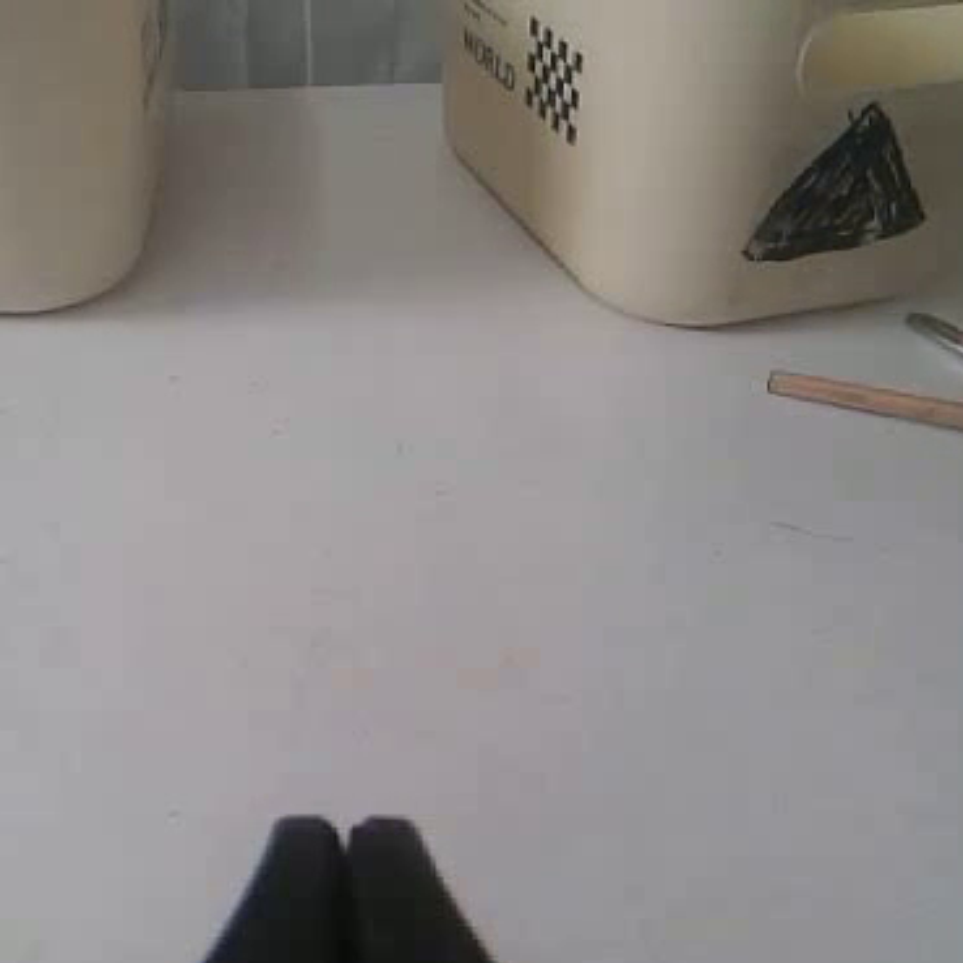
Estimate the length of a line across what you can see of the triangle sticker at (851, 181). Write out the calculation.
Real size ≈ 5.2 cm
Edge pixels: (766, 214), (905, 161)
Size in the image = √((905 − 766)² + (214 − 161)²) = 149 px
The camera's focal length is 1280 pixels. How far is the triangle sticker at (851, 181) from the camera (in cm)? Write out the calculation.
Depth = focal length × real size ÷ size in the image = 1280 × 5.2 ÷ 149 = 44.7 cm
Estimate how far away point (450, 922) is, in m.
0.096
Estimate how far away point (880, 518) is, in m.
0.397
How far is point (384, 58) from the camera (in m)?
0.735
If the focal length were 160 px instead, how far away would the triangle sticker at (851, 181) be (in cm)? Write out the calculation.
Depth = focal length × real size ÷ size in the image = 160 × 5.2 ÷ 149 = 5.6 cm
